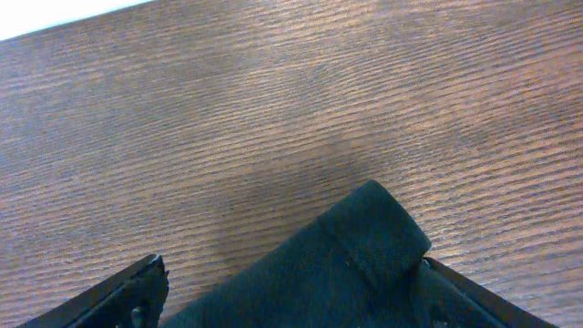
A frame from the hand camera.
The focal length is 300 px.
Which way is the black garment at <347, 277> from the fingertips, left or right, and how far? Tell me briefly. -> 2 centimeters right, more or less.
